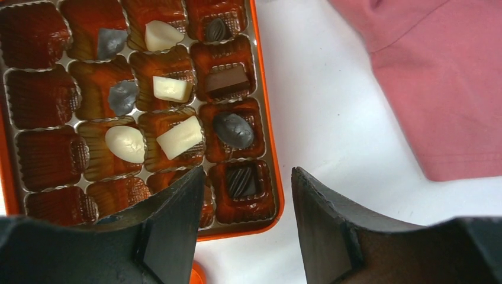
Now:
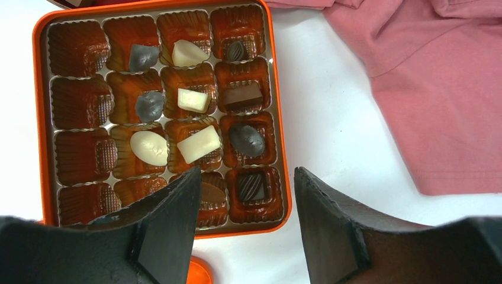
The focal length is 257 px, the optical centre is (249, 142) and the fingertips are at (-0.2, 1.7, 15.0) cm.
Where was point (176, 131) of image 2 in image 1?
[155, 124]
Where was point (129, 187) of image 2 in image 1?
[107, 188]
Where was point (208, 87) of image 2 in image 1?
[188, 73]
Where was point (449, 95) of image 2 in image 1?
[459, 69]
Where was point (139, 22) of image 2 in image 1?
[103, 1]
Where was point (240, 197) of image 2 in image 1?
[229, 193]
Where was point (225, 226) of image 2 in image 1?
[212, 227]
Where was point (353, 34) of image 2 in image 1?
[348, 3]
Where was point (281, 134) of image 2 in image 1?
[268, 123]
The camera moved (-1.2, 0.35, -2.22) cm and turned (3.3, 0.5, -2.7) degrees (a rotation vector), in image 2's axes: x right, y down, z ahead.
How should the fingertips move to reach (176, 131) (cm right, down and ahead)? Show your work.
In image 1: (155, 124)
Lens distortion: small
Corrected for the turn = (155, 124) rotated by (-3.3, -0.5, 2.7) degrees = (153, 134)
Shift in x = 153 - 176 = -23 px
Pixels from centre = 153 - 249 = -96 px
Depth = (focal length * move right - pixels from centre * move ahead) / shift = (257 * (-1.2) - (-96) * (-2.22)) / (-23) = (-308.4 - 213.12) / (-23) = -521.52 / (-23) = 22.7 cm
Right of the camera = (x - centre x) * depth / focal length = (176 - 249) * 22.7 / 257 = -6.4 cm
Down from the camera = (y - centre y) * depth / focal length = (131 - 142) * 22.7 / 257 = -1.0 cm
Offset = (right, down, depth) - fingertips = (-6.4, -1.0, 22.7) - (-0.2, 1.7, 15.0) = (-6.2, -2.7, 7.7) cm
Is that point where the fingertips would close? no
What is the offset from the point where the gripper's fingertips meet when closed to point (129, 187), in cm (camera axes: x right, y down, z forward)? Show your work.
In image 1: (107, 188)
Lens distortion: small
Corrected for the turn = (107, 188) rotated by (-3.3, -0.5, 2.7) degrees = (100, 197)
Shift in x = 100 - 129 = -29 px
Pixels from centre = 100 - 249 = -149 px
Depth = (focal length * move right - pixels from centre * move ahead) / shift = (257 * (-1.2) - (-149) * (-2.22)) / (-29) = (-308.4 - 330.78) / (-29) = -639.18 / (-29) = 22.0 cm
Right of the camera = (x - centre x) * depth / focal length = (129 - 249) * 22.0 / 257 = -10.3 cm
Down from the camera = (y - centre y) * depth / focal length = (187 - 142) * 22.0 / 257 = 3.9 cm
Offset = (right, down, depth) - fingertips = (-10.3, 3.9, 22.0) - (-0.2, 1.7, 15.0) = (-10.1, 2.2, 7.0) cm
Is that point where the fingertips would close? no
